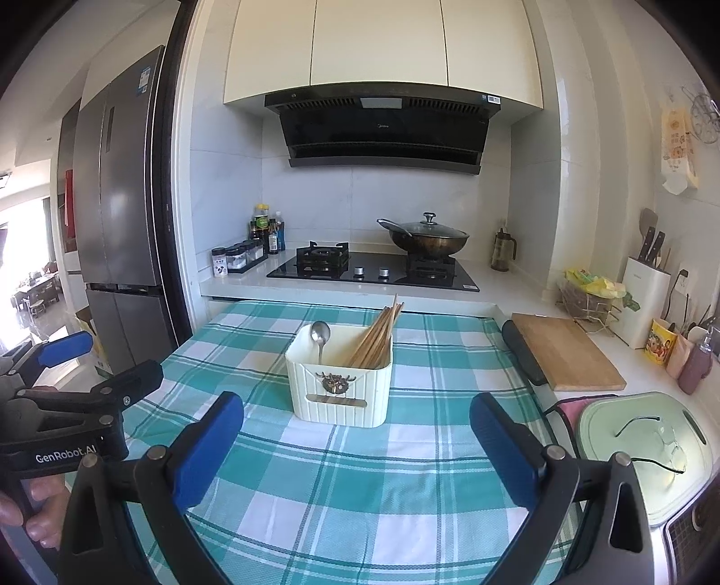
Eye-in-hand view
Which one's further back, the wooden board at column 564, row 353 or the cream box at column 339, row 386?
The wooden board
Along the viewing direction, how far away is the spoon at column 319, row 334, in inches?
About 19.8 inches
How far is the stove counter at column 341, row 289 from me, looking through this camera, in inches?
About 34.5 inches
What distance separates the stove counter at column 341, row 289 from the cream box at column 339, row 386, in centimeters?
About 50.9 centimeters
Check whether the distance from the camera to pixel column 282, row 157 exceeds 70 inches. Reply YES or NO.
NO
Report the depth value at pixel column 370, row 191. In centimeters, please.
About 124.9 centimeters
